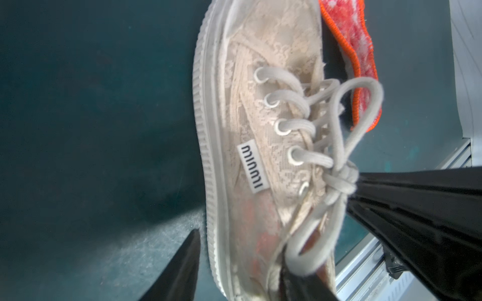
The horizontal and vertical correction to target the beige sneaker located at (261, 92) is 13 millimeters right and 70 millimeters up.
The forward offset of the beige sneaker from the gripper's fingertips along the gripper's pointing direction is 42 millimeters.
